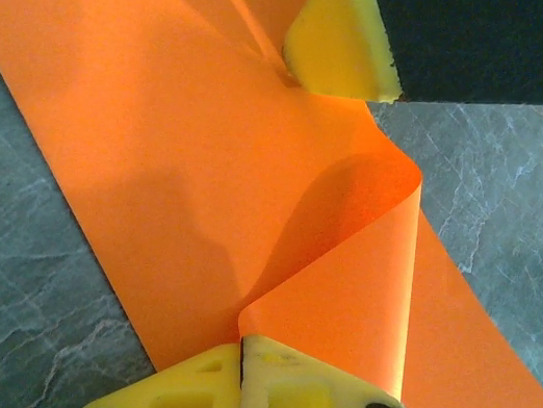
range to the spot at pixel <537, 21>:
7.7 centimetres
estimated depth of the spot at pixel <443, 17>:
8.2 centimetres
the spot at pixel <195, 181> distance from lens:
10.0 centimetres
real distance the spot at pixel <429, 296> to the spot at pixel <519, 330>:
6.0 centimetres
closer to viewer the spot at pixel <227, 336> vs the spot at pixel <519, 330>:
the spot at pixel <227, 336>
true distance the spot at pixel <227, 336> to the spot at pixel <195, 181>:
3.8 centimetres
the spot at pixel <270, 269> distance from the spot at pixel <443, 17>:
6.8 centimetres
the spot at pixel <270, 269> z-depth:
10.7 centimetres
